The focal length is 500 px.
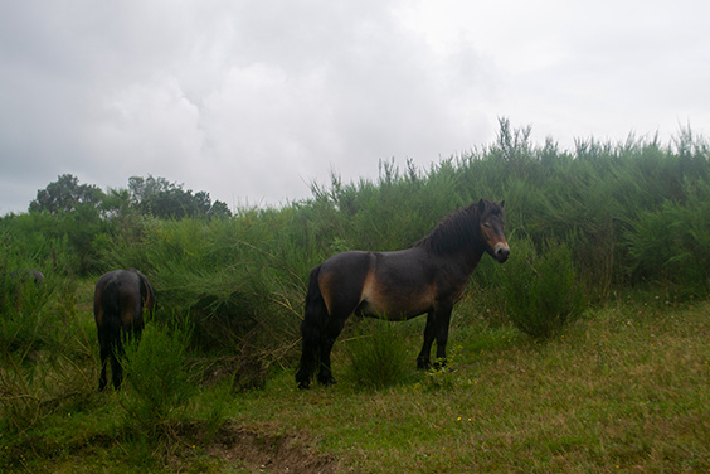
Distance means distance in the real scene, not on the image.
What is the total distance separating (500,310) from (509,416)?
4.22 m

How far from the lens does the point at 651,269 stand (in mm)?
8883

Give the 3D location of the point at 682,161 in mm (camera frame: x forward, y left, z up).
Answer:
(9891, -6446, 1470)

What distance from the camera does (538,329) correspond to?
22.5ft

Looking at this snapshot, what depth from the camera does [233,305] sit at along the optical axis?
8842mm

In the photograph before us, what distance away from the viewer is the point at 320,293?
20.6ft

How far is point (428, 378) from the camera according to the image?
5814 millimetres

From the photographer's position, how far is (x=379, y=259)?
637 centimetres

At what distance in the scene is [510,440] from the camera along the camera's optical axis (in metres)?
4.05

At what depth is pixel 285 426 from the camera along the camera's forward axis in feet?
17.5

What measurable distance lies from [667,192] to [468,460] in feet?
26.6

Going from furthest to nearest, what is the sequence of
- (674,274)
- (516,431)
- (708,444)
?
1. (674,274)
2. (516,431)
3. (708,444)

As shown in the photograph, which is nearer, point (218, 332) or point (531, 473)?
point (531, 473)

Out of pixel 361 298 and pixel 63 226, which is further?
pixel 63 226

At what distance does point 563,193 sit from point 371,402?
738 cm

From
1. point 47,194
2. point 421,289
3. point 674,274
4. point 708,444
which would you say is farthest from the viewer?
point 47,194

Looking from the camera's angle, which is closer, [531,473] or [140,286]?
[531,473]

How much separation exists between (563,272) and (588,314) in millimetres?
1556

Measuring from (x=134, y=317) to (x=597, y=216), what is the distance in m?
8.51

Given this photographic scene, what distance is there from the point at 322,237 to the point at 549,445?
25.7ft

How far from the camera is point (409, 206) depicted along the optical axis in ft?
36.0

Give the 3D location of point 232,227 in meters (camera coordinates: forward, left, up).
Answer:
(10.59, 2.59, 0.20)

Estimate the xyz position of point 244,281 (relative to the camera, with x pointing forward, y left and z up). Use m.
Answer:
(8.37, 1.84, -0.75)
